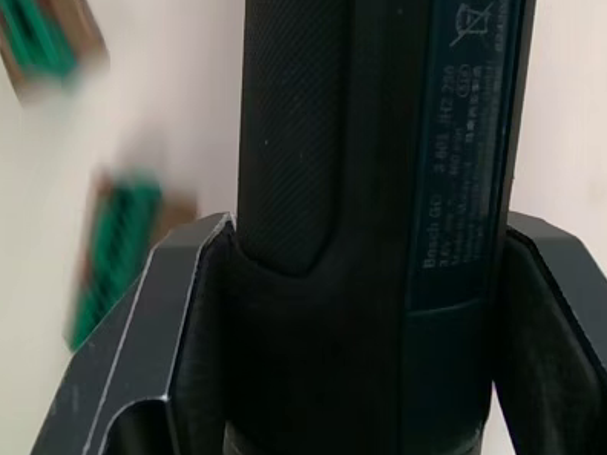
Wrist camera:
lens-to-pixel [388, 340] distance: 7.1 cm
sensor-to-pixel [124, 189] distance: 15.4 cm
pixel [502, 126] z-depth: 6.7 cm
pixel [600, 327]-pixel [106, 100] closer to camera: pixel [600, 327]
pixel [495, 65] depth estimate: 6.4 cm
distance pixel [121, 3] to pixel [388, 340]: 13.0 cm
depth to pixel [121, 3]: 16.0 cm
